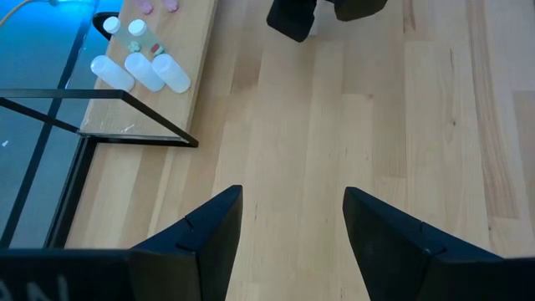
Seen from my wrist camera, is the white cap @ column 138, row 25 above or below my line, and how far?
9.9 centimeters up

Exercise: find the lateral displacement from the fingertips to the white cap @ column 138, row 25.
21.6 centimeters to the left

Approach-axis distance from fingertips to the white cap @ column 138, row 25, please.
roughly 36.1 centimeters

